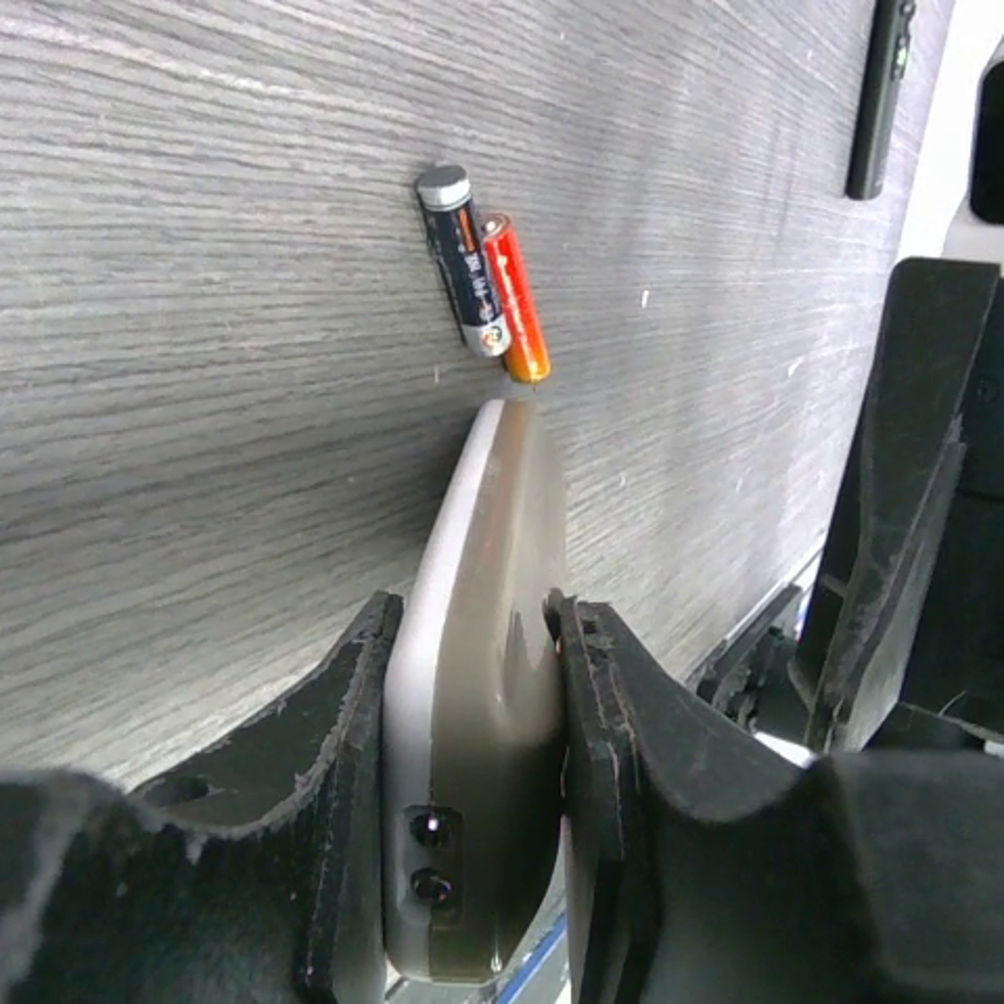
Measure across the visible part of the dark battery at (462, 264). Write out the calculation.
Real span: about 4.1 cm
Edge pixels: (437, 168), (487, 356)
Apparent span = sqrt((487 - 437)^2 + (356 - 168)^2) = 195 px
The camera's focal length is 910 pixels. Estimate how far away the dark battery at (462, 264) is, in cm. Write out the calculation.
Depth = focal length * real span / apparent span = 910 * 4.1 / 195 = 19.1 cm
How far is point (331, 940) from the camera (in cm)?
6.6
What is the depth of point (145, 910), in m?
0.038
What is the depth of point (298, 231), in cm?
15.3
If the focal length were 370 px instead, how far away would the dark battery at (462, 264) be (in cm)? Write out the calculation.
Depth = focal length * real span / apparent span = 370 * 4.1 / 195 = 7.8 cm
